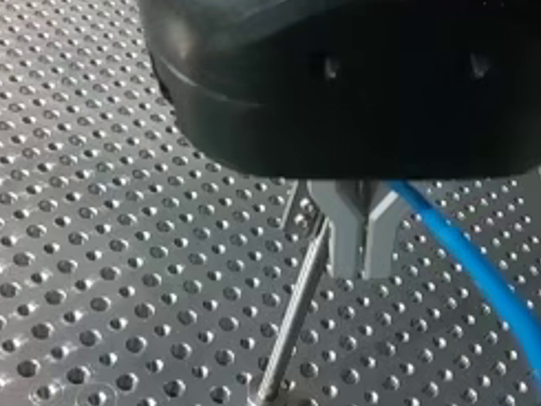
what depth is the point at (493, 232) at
That's 42.2 cm.
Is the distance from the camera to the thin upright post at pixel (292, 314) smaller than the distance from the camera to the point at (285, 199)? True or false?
True.
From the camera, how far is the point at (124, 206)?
Approximately 37.0 cm.
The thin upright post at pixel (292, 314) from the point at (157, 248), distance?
Looks like 12.2 cm.
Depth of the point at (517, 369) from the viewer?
Around 33.7 cm.
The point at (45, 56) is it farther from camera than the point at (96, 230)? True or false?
True.
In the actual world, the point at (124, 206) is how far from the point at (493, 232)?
About 22.8 cm.
